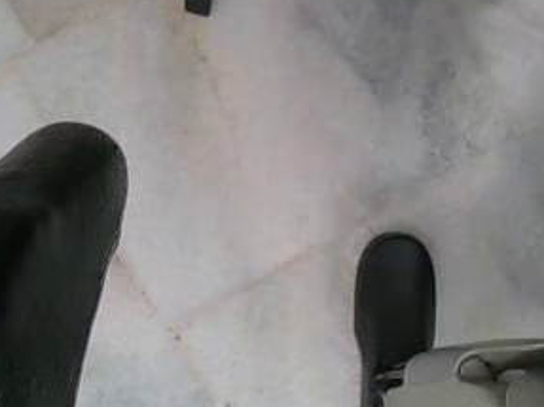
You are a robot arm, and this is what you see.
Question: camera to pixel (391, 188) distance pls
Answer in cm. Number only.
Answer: 65.2

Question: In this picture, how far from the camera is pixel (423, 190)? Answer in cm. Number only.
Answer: 65.2

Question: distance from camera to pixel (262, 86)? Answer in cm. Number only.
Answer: 64.3

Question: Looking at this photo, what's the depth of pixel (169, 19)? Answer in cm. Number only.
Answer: 63.6

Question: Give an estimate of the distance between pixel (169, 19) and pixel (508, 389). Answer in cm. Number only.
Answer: 43.3

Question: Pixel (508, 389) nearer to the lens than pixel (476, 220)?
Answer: Yes.

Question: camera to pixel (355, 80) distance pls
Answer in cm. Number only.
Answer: 64.1

